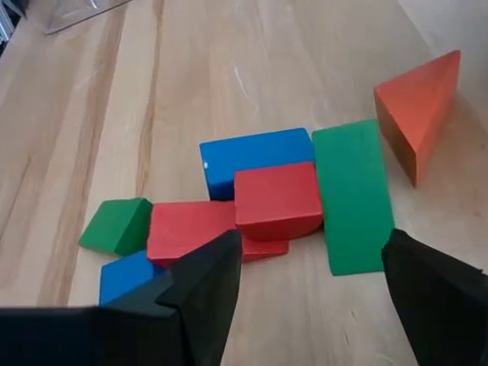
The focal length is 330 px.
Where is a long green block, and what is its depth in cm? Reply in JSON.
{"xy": [355, 194], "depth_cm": 14.4}
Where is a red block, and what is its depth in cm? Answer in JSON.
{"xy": [276, 191], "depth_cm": 14.9}
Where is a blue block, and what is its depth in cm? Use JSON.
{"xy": [278, 147], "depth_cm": 17.7}
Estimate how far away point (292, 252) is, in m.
0.16
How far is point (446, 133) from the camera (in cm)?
16.2
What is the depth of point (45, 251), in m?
0.21
